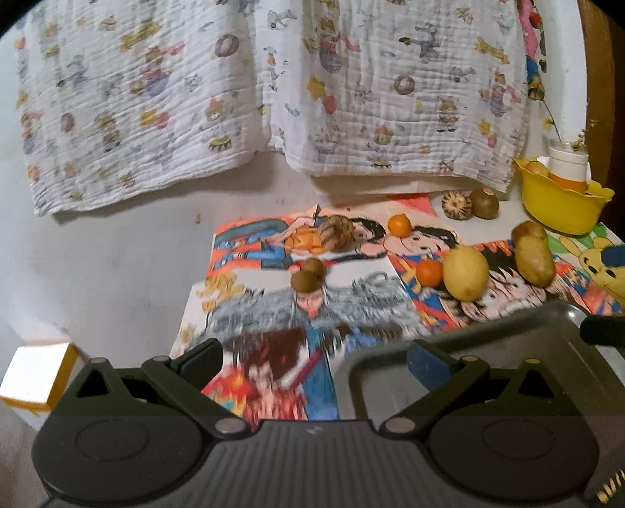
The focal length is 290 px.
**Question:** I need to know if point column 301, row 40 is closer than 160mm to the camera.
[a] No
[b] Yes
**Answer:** [a]

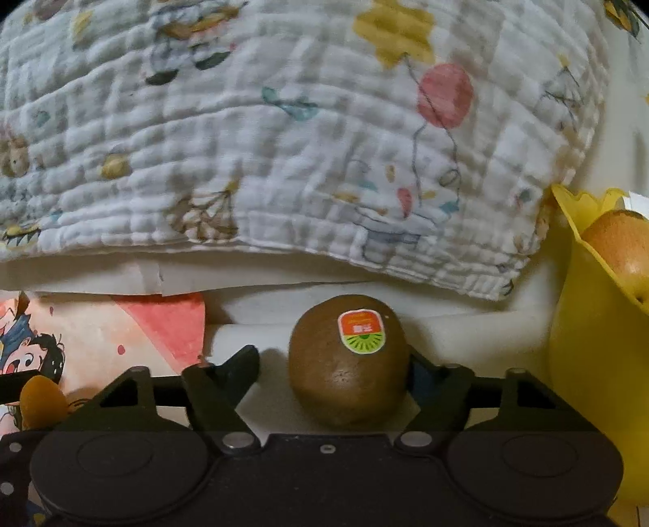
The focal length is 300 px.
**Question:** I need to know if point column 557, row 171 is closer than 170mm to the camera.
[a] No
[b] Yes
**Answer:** [b]

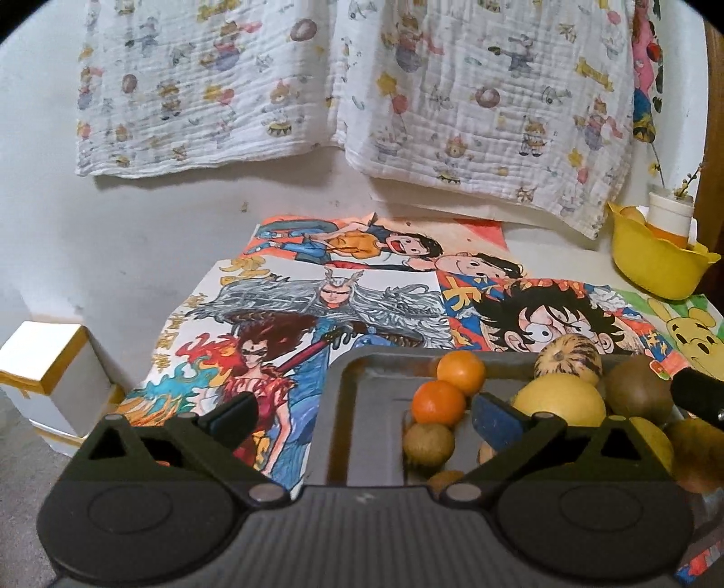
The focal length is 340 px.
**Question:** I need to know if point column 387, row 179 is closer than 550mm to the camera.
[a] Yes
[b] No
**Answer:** [a]

